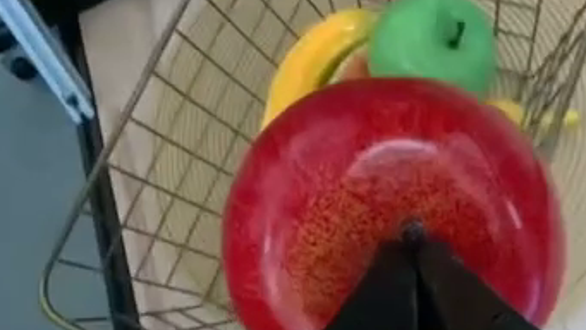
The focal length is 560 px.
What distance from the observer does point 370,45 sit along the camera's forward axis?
34.1 centimetres

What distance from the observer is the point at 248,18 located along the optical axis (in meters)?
0.469

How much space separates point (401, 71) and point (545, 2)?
14.6cm

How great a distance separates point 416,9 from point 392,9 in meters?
0.015

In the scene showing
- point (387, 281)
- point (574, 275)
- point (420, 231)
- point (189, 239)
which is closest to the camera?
point (387, 281)

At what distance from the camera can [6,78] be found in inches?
70.59

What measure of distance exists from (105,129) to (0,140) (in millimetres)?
1429

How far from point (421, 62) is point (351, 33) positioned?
0.238ft

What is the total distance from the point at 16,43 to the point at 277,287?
512 millimetres

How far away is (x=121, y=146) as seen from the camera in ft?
1.552

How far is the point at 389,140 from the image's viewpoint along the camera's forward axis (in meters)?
0.113

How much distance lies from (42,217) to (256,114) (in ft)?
4.374

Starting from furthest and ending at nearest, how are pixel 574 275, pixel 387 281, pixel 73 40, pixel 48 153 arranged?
pixel 48 153, pixel 73 40, pixel 574 275, pixel 387 281

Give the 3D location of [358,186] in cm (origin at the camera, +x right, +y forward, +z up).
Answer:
(1.4, 11.3, -0.4)

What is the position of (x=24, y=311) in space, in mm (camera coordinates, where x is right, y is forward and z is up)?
(-691, 1506, -382)

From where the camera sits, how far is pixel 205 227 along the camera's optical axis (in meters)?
0.425

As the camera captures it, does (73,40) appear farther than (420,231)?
Yes

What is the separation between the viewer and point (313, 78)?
0.383 m

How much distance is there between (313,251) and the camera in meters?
0.114

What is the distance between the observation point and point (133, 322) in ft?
1.369

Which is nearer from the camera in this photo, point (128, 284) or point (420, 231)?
point (420, 231)

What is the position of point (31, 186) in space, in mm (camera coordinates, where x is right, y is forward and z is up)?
(-728, 1634, -61)
